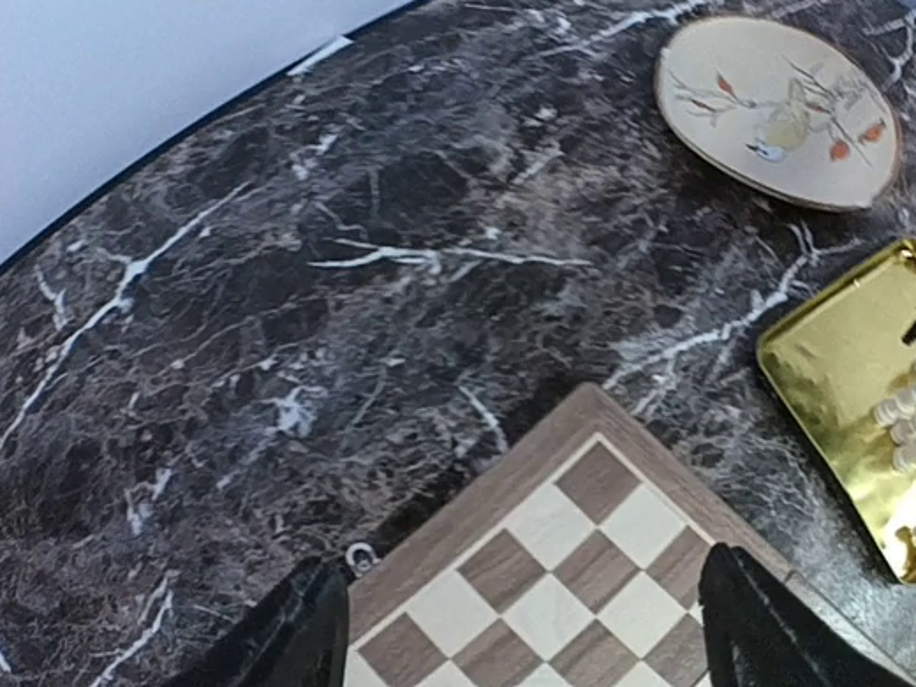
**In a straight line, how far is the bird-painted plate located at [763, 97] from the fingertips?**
423 mm

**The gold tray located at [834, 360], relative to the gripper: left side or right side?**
right

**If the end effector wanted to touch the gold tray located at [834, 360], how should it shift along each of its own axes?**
right by 189 mm, down by 96 mm, forward by 213 mm

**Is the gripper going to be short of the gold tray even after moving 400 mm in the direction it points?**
no

